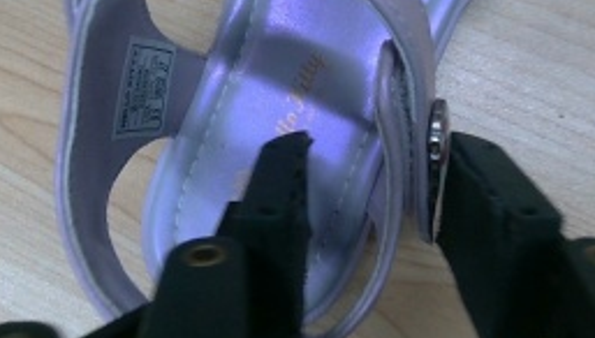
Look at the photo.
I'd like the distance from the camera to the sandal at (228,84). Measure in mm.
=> ~116 mm.
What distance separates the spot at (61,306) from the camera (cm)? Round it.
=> ~14 cm.
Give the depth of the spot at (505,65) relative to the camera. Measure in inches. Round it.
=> ~5 in.
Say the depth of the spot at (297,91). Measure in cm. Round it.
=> ~11 cm.
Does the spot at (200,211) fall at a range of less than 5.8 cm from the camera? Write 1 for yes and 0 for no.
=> 0
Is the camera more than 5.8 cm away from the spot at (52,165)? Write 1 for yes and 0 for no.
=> 1
